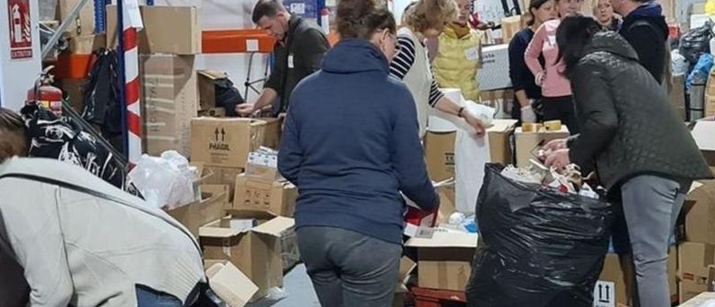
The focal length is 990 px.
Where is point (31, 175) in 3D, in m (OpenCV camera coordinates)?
(-0.70, 0.05, 2.10)

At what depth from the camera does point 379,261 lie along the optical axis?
267 cm

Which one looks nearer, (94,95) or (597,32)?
(597,32)

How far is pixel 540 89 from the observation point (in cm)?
607

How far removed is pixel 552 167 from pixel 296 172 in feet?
4.06

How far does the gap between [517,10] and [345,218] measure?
250 inches

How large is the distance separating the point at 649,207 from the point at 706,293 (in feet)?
1.18

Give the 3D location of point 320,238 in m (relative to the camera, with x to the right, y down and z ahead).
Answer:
(-0.10, 0.23, 2.67)

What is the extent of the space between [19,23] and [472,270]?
1.92 m

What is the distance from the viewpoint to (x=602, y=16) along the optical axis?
5.28m

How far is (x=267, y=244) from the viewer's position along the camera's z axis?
458 cm

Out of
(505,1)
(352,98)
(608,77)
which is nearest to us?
(352,98)

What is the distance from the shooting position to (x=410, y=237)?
13.7ft

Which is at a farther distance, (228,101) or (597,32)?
(228,101)

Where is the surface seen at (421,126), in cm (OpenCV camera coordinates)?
(31, -13, 494)

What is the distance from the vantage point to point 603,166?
347 centimetres

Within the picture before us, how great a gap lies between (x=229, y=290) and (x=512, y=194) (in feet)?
3.77

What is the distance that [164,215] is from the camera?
7.66 ft

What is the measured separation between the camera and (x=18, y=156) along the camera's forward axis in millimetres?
2178

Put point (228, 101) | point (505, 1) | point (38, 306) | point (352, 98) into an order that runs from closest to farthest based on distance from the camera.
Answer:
point (38, 306)
point (352, 98)
point (228, 101)
point (505, 1)

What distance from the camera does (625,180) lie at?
342cm

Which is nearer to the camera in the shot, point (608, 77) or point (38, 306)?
point (38, 306)

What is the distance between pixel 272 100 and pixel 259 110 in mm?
106
